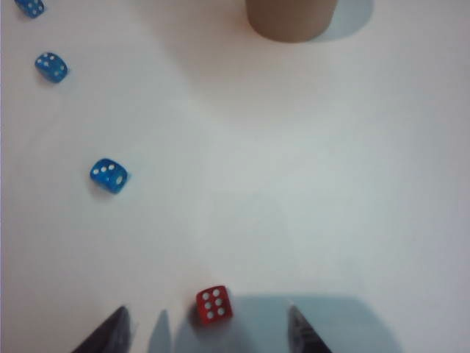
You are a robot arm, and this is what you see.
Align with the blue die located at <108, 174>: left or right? left
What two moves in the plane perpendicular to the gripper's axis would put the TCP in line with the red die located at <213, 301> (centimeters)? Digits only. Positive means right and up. (-0.1, -2.2)
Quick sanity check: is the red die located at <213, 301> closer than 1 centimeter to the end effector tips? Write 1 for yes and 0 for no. 0
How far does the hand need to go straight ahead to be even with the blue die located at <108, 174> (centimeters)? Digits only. 6.4
